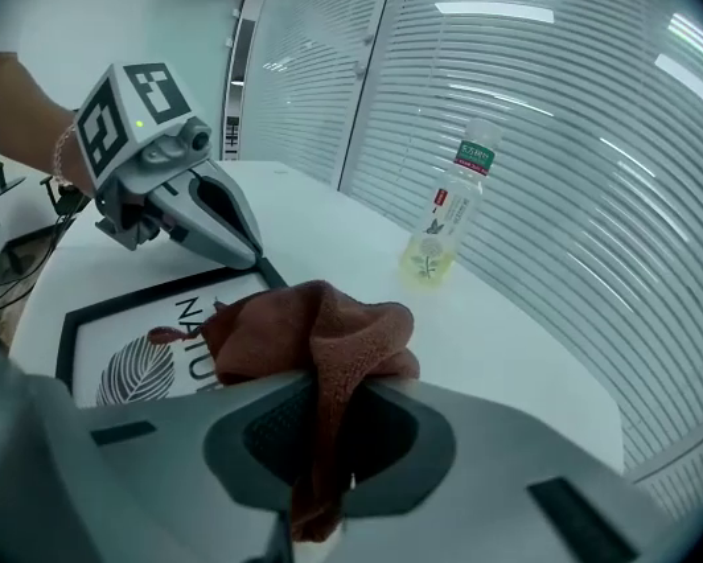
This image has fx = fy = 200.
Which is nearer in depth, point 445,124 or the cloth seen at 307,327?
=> The cloth seen at 307,327, by the look of it.
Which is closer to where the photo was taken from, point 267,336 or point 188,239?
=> Point 267,336 is closest.
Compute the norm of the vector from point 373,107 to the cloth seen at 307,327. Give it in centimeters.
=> Around 54.0cm.
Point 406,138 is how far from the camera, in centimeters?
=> 37.1cm from the camera.
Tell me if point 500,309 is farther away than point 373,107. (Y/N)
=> N
